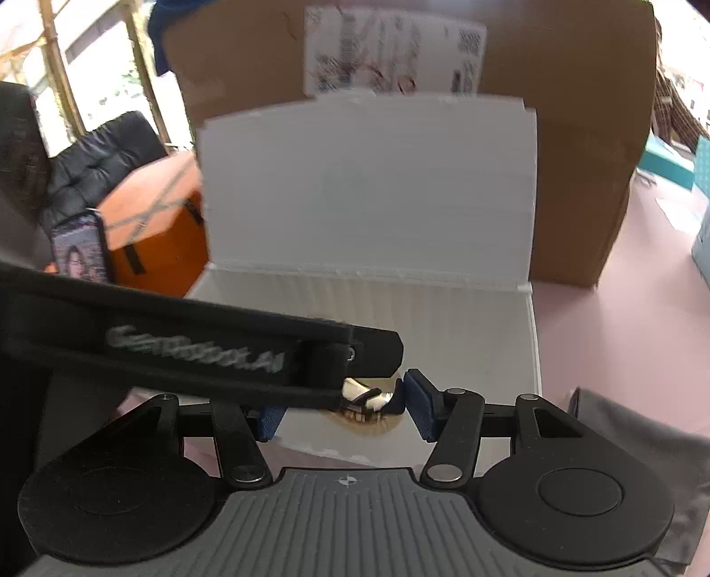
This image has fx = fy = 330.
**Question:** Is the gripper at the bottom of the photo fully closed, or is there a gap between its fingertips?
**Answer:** There's a gap between them

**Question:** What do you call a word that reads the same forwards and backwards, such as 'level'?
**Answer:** It is called a palindrome.

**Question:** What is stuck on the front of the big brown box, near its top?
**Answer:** A white printed label

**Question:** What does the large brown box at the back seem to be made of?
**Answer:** It seems to be made of cardboard.

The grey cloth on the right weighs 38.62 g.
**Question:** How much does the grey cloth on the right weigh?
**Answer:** The grey cloth weighs 38.62 g.

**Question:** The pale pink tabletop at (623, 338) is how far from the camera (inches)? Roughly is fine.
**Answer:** Approximately 9 in

